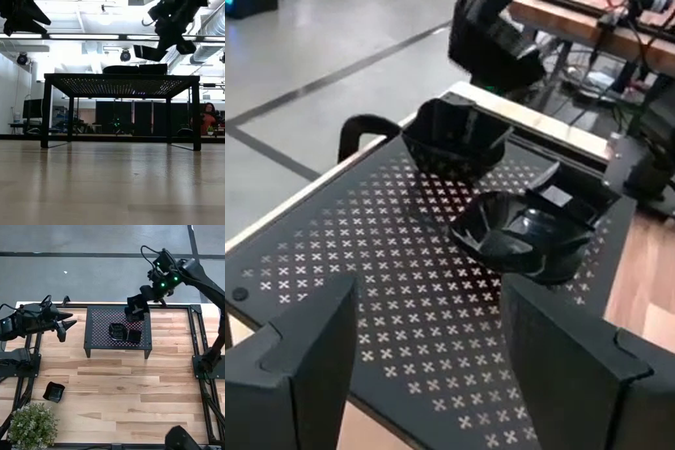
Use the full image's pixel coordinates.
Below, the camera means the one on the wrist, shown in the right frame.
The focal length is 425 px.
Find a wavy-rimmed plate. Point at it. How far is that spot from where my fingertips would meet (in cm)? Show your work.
Where the fingertips would meet: at (438, 294), depth ≈ 11.0 cm
Wavy-rimmed plate: at (455, 131), depth ≈ 41.3 cm
Forward = object depth - fingertip depth = 41.3 - 11.0 = 30.3 cm
Right of the fingertips ≈ 4.5 cm
Down from the fingertips ≈ -10.6 cm
Straight-line distance = sqrt(forward^2 + right^2 + down^2) = sqrt(30.3^2 + 4.5^2 + (-10.6)^2) = 32.4 cm
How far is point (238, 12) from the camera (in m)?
3.234
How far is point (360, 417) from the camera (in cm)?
37.1
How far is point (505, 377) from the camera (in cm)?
25.1
